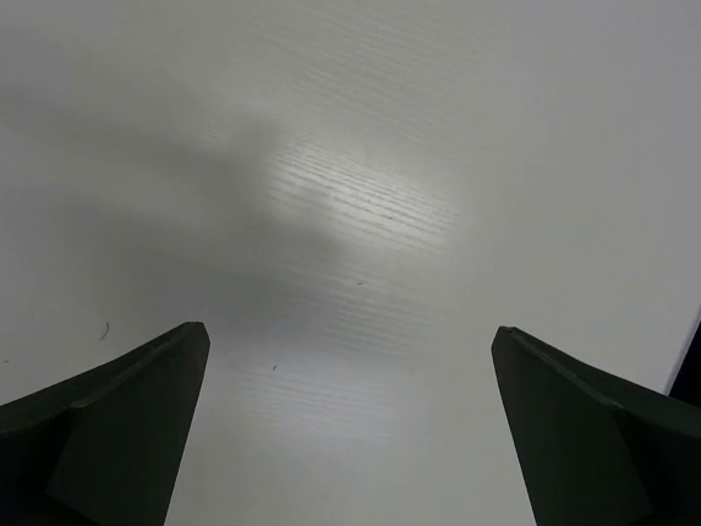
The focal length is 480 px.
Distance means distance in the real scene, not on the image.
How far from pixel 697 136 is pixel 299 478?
0.32 meters

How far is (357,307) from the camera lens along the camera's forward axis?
27.3 centimetres

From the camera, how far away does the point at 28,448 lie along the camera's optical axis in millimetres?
68

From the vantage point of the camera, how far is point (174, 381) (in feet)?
0.40

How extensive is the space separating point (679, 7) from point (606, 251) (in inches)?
5.78

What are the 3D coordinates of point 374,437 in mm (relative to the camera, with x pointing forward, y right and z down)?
(291, 15, 106)

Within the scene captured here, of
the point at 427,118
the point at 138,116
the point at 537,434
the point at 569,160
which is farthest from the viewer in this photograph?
the point at 569,160

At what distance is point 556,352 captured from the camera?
115mm

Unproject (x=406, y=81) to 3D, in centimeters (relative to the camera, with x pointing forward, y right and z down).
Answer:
(25.4, 3.0, -9.6)

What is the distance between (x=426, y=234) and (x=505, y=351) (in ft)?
0.47

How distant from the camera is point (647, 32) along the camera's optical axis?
0.28 metres

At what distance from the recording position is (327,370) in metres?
0.28

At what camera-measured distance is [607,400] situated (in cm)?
8.5

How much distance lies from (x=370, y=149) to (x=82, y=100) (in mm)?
141

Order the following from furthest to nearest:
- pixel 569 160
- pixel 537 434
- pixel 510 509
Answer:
pixel 510 509, pixel 569 160, pixel 537 434

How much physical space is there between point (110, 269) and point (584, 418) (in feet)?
0.74

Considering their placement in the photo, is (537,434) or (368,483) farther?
(368,483)

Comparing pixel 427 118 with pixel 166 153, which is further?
pixel 427 118

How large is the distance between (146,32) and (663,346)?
14.32 inches

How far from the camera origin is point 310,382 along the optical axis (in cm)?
27.6

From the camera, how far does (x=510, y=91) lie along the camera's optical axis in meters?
0.27

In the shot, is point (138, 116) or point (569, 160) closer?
point (138, 116)

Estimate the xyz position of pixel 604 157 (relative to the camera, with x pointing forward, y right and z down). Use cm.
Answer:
(28.6, 15.3, -6.4)
